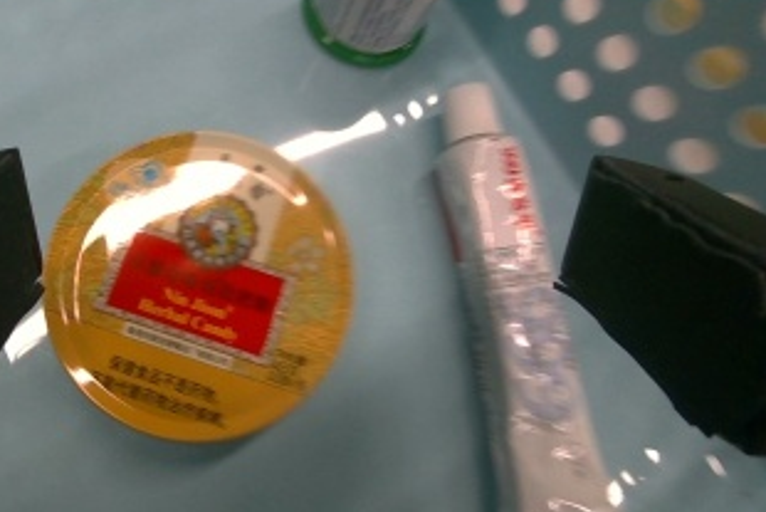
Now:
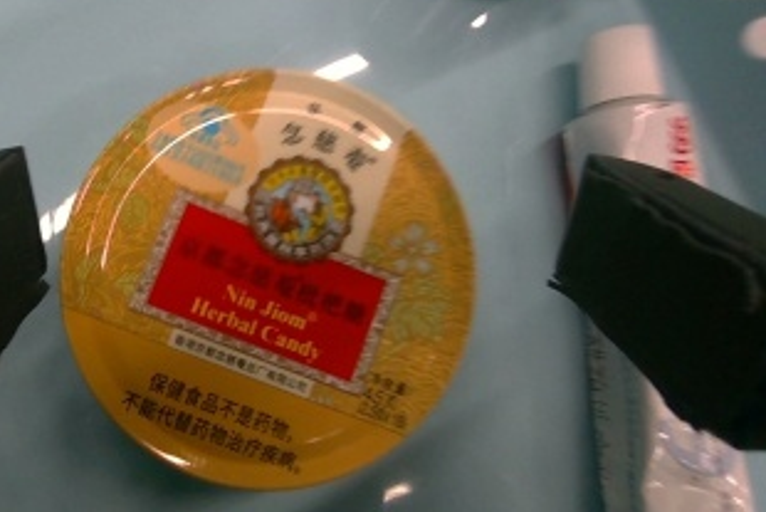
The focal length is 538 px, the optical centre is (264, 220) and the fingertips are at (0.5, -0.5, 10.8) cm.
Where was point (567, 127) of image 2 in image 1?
[437, 161]
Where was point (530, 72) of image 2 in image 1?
[409, 124]
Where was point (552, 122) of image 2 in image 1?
[428, 159]
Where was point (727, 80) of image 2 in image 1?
[556, 118]
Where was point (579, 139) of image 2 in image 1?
[444, 169]
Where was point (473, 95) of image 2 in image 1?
[365, 143]
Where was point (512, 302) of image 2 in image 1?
[412, 301]
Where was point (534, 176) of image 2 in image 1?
[419, 201]
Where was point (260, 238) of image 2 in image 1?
[189, 253]
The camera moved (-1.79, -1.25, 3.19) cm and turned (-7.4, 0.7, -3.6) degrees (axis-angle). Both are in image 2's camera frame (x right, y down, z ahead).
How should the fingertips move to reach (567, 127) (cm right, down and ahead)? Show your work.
Match in image 1: (437, 161)
Lens distortion: small
Without the rotation = (437, 161) rotated by (7.4, -0.7, 3.6) degrees = (439, 101)
Shift in x = 439 - 567 = -128 px
Pixels from centre = 439 - 264 = 175 px
Depth = (focal length · move right - pixels from centre · move ahead) / shift = (538 · (-1.79) - 175 · 3.19) / (-128) = (-963.02 - 558.25) / (-128) = -1521.27 / (-128) = 11.9 cm
Right of the camera = (x - centre x) · depth / focal length = (567 - 264) · 11.9 / 538 = 6.7 cm
Down from the camera = (y - centre y) · depth / focal length = (127 - 220) · 11.9 / 538 = -2.1 cm
Offset = (right, down, depth) - fingertips = (6.7, -2.1, 11.9) - (0.5, -0.5, 10.8) = (6.2, -1.6, 1.1) cm
Would the fingertips close on that exact spot? no
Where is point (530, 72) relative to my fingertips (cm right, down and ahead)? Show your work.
Match in image 1: (409, 124)
Lens distortion: small
Without the rotation = (409, 124) rotated by (7.4, -0.7, 3.6) degrees = (414, 60)
Shift in x = 414 - 530 = -116 px
Pixels from centre = 414 - 264 = 150 px
Depth = (focal length · move right - pixels from centre · move ahead) / shift = (538 · (-1.79) - 150 · 3.19) / (-116) = (-963.02 - 478.5) / (-116) = -1441.52 / (-116) = 12.4 cm
Right of the camera = (x - centre x) · depth / focal length = (530 - 264) · 12.4 / 538 = 6.1 cm
Down from the camera = (y - centre y) · depth / focal length = (72 - 220) · 12.4 / 538 = -3.4 cm
Offset = (right, down, depth) - fingertips = (6.1, -3.4, 12.4) - (0.5, -0.5, 10.8) = (5.6, -2.9, 1.6) cm
Would the fingertips close on that exact spot? no
